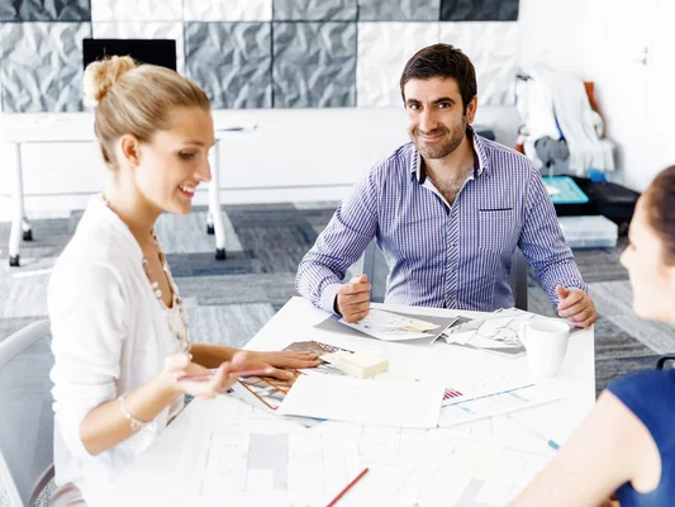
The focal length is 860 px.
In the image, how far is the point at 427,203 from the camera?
2388mm

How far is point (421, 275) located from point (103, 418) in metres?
1.24

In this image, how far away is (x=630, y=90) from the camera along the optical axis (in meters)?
5.58

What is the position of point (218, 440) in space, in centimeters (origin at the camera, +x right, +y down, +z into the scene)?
(-19, 30, 139)

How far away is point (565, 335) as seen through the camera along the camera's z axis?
65.1 inches

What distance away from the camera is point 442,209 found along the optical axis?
2380 mm

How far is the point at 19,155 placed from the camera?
474 centimetres

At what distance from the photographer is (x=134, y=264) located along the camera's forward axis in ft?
4.87

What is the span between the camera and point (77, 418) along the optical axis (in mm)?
1404

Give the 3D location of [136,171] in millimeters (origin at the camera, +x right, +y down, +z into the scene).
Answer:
(-350, -142, 1503)

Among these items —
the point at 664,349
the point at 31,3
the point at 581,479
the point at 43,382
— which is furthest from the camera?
the point at 31,3

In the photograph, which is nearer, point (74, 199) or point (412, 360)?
point (412, 360)

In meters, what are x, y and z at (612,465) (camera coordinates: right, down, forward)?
(0.33, 0.26, 1.03)

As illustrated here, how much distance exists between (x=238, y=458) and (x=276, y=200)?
499 cm

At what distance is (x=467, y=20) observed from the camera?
6.19 meters

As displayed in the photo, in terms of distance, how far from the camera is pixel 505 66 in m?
6.34

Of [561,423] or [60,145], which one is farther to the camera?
[60,145]

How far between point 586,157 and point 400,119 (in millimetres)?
1373

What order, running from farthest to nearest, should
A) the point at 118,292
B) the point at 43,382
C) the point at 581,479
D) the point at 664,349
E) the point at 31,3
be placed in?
the point at 31,3 → the point at 664,349 → the point at 43,382 → the point at 118,292 → the point at 581,479

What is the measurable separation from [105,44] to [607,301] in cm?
308

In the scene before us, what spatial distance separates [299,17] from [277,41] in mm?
223

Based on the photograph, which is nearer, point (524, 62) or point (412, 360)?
point (412, 360)

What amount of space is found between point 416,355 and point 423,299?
2.24ft
